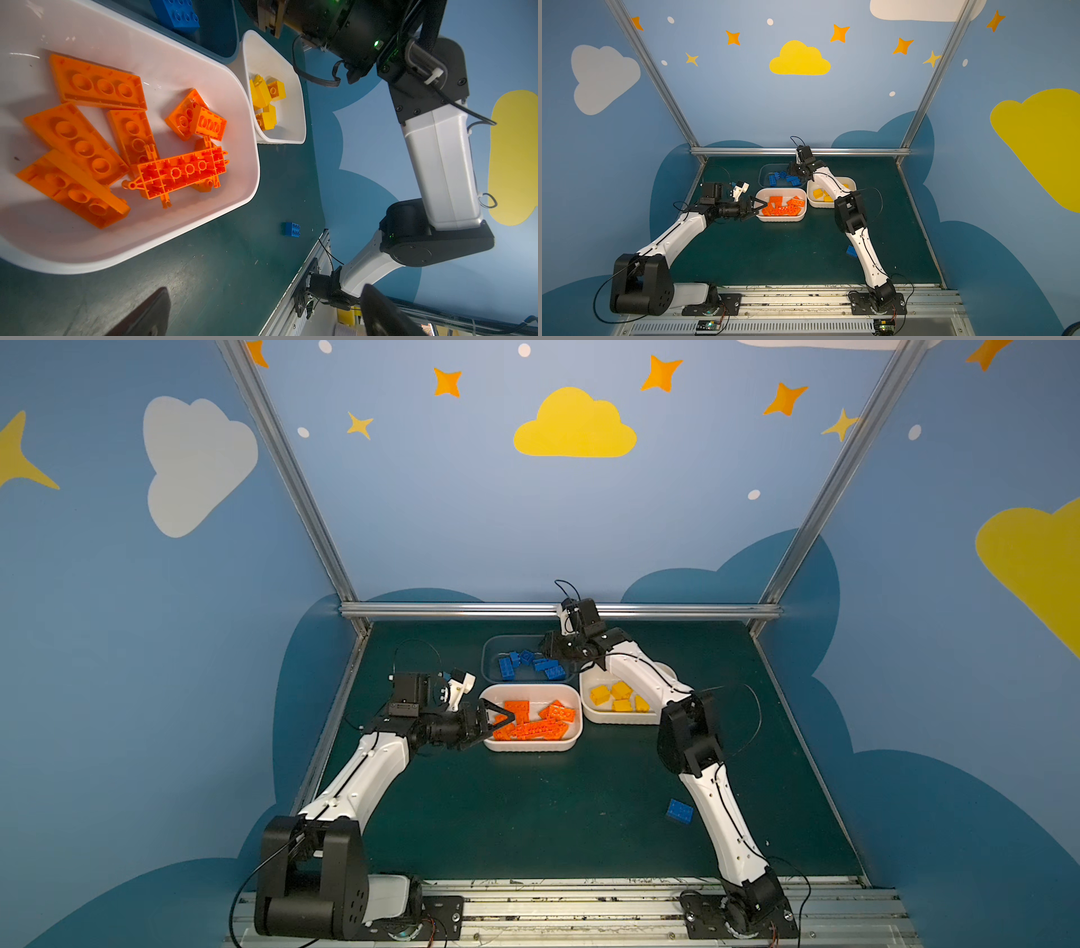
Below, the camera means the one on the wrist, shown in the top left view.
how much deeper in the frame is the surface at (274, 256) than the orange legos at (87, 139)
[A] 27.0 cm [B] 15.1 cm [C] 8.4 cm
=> [A]
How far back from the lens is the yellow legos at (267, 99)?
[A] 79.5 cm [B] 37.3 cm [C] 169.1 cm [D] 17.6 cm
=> [B]
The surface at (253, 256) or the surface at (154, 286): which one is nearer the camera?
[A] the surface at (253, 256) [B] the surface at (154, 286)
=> [B]
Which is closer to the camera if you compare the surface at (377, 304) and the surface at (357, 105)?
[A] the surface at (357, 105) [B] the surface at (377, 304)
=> [B]
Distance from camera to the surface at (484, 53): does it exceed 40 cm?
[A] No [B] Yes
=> [B]
